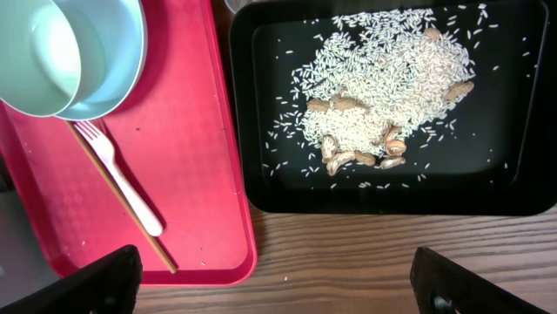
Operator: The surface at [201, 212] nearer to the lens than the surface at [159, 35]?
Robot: no
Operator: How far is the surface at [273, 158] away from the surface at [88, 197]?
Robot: 24.7 cm
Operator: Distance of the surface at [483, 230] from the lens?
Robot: 28.4 cm
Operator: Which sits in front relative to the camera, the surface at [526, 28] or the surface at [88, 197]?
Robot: the surface at [526, 28]
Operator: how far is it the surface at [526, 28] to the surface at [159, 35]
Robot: 32.8 cm
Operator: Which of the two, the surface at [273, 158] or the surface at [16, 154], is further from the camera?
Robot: the surface at [16, 154]
